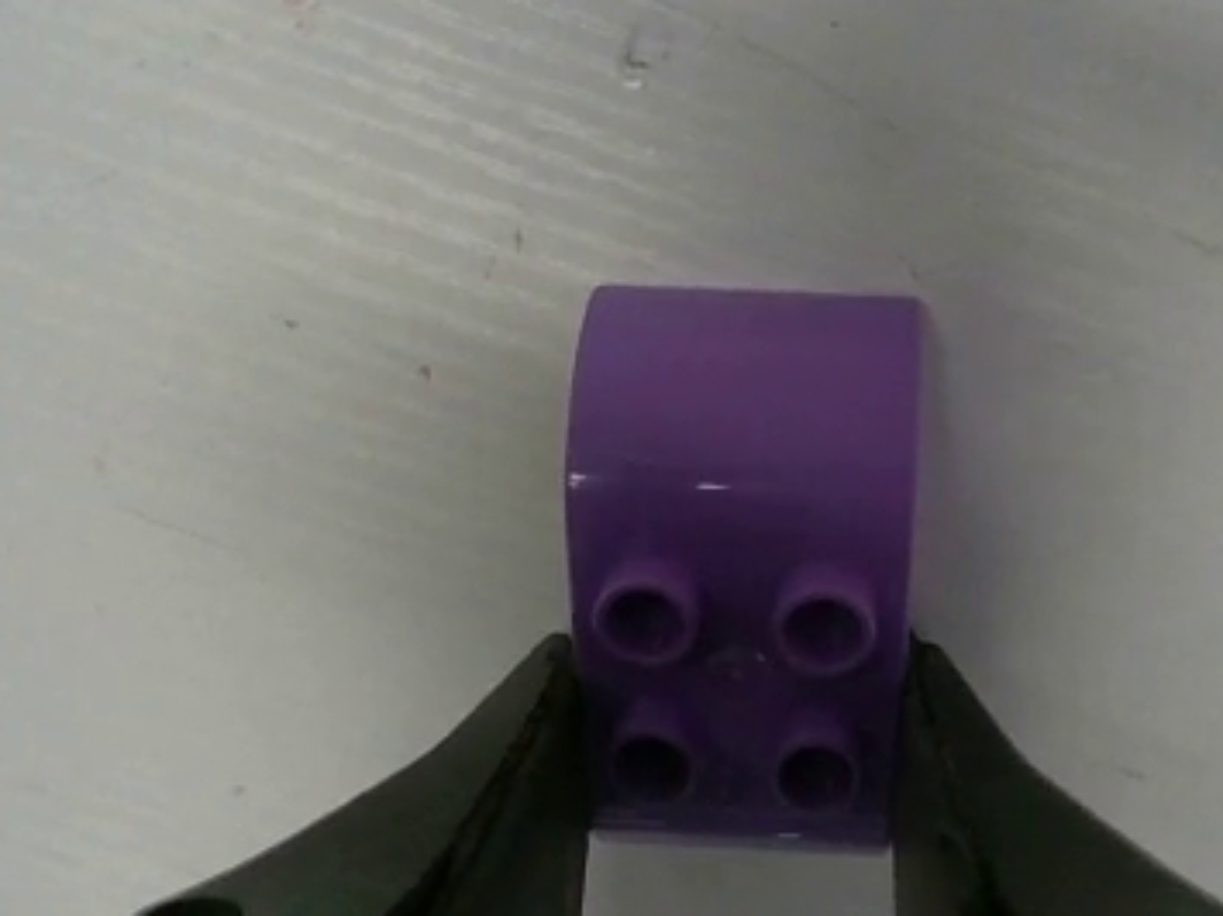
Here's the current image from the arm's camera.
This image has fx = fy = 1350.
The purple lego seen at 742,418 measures three centimetres across.
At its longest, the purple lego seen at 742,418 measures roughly five centimetres.
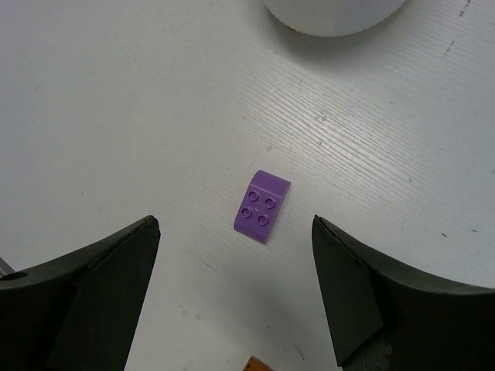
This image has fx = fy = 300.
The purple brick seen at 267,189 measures three centimetres across.
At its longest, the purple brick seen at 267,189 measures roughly six centimetres.
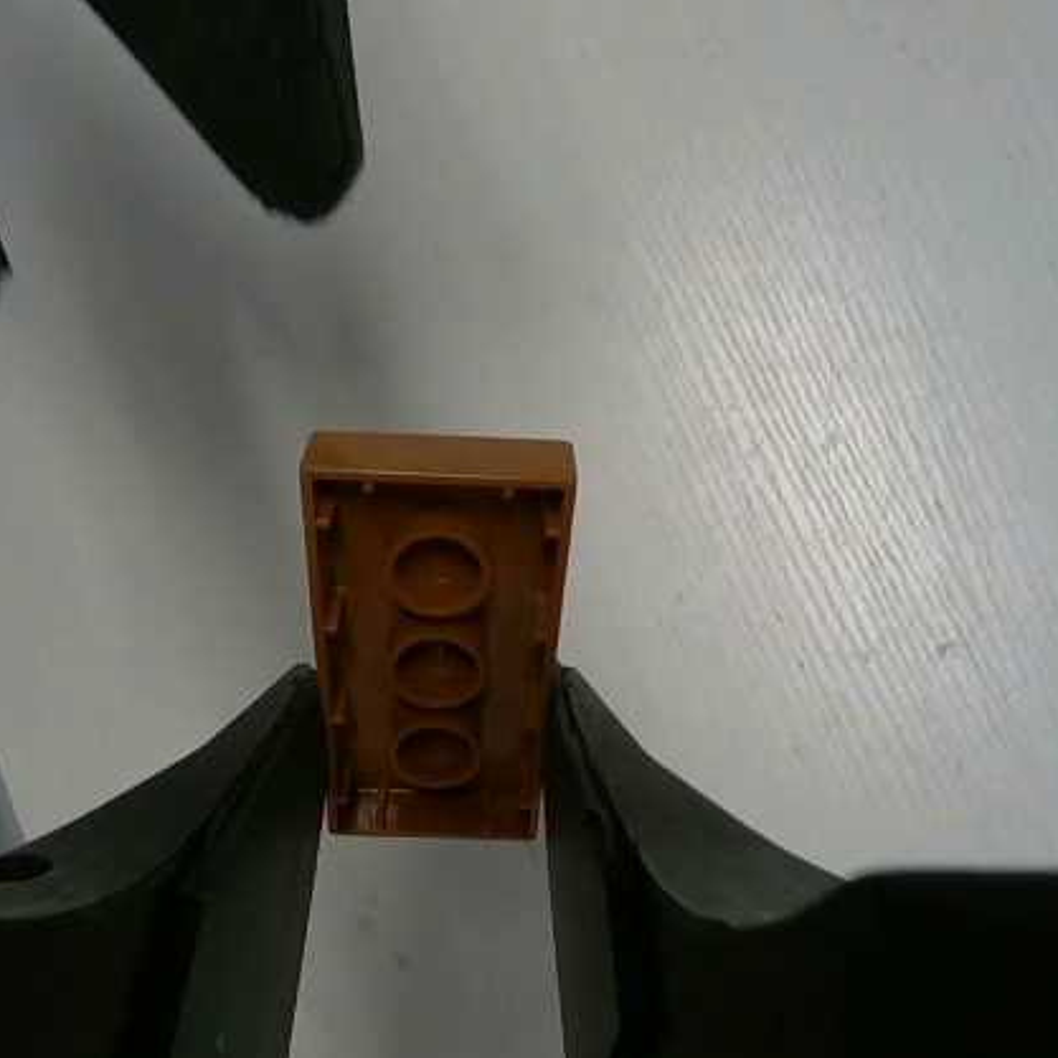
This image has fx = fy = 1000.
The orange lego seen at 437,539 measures three centimetres across.
